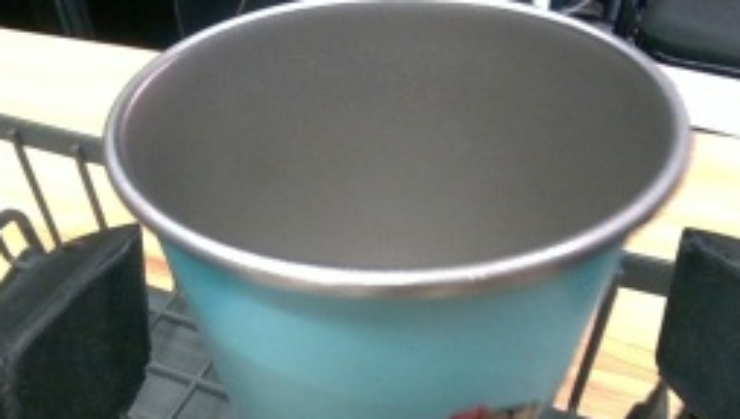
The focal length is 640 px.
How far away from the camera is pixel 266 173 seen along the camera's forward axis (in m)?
0.131

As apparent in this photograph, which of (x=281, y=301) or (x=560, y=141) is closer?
(x=281, y=301)

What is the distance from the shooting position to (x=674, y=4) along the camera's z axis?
96.8 cm

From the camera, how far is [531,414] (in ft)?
0.339

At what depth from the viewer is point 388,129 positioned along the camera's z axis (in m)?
0.140

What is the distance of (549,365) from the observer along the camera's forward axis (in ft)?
0.308

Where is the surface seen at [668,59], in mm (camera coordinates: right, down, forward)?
(422, -212, 924)

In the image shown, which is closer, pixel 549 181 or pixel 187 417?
pixel 549 181

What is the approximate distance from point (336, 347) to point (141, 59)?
0.452 metres

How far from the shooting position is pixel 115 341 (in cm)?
8.0

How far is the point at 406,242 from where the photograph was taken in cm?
14.8

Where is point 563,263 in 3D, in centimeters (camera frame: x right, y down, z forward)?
(2.1, 0.6, 7.1)

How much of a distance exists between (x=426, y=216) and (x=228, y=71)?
0.180 feet

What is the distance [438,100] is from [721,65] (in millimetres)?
901

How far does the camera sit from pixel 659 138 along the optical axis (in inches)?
3.67

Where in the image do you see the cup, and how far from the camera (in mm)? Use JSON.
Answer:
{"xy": [400, 306], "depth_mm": 72}

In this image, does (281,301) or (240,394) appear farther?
(240,394)

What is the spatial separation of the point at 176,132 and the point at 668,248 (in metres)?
0.265
